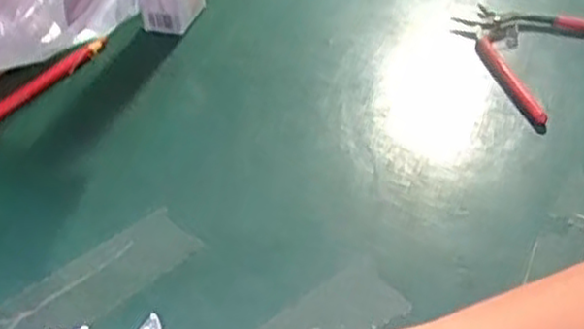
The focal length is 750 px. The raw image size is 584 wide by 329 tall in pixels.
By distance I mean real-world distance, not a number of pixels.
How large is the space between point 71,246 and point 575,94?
1.151 ft

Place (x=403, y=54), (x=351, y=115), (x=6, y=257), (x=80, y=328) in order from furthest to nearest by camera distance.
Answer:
1. (x=403, y=54)
2. (x=351, y=115)
3. (x=6, y=257)
4. (x=80, y=328)

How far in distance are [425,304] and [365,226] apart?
6.5 centimetres

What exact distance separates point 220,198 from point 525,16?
293 mm

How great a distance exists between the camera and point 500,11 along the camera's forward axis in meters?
0.596

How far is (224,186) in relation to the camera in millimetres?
467

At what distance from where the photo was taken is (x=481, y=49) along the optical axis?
1.852 feet

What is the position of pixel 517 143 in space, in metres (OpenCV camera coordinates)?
(0.147, -0.014, 0.482)

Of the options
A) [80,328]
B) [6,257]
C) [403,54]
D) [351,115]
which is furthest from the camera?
[403,54]

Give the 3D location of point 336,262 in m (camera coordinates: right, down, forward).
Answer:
(0.025, 0.054, 0.415)

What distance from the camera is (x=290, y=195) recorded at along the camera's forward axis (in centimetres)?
46.0

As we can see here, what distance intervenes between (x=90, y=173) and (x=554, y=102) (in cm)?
31.3

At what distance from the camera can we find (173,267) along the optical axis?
41.8 centimetres

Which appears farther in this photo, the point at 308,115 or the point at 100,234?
the point at 308,115

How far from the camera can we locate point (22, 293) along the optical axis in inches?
16.14

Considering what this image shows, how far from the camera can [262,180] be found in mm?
472

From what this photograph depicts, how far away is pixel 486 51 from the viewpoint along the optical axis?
560 millimetres

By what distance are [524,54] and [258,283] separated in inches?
11.24

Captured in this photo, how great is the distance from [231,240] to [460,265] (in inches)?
5.14

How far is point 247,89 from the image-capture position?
0.537 meters

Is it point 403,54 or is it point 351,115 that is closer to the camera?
point 351,115

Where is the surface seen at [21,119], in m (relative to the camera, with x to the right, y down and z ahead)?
(-0.185, -0.031, 0.526)

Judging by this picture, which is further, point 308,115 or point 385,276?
point 308,115
